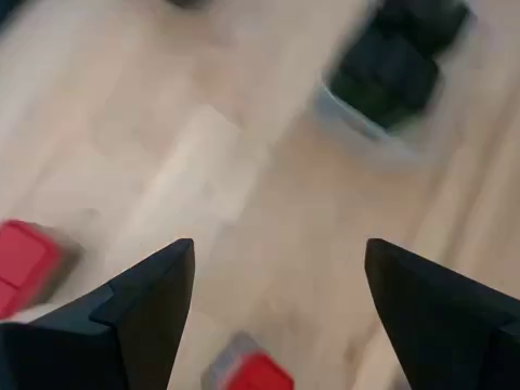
The distance from the fingertips to the red box at (x=3, y=277) is 229 millimetres.
